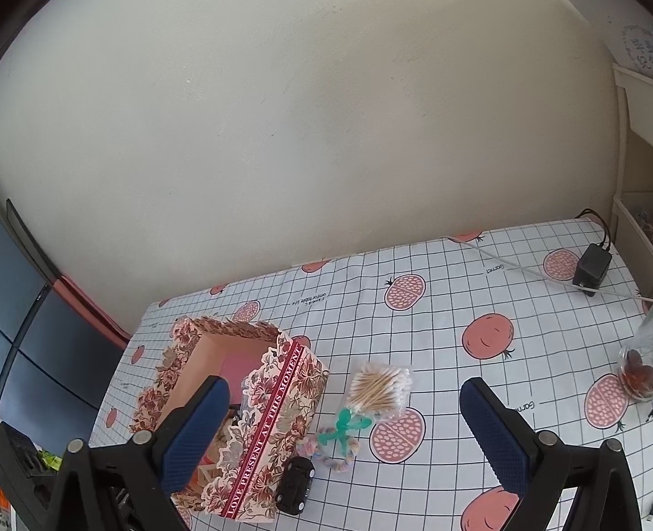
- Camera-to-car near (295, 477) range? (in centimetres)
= 24.7
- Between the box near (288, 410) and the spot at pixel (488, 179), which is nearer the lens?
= box near (288, 410)
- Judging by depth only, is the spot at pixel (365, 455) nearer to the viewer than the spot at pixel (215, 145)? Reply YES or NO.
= YES.
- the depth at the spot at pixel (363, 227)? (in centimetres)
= 55.9
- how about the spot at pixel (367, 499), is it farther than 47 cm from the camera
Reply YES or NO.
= NO.
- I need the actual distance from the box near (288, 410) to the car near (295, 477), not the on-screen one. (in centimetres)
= 8.3
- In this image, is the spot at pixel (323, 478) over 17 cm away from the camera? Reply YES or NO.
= YES.
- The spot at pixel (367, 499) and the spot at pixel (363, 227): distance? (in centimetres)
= 47.3
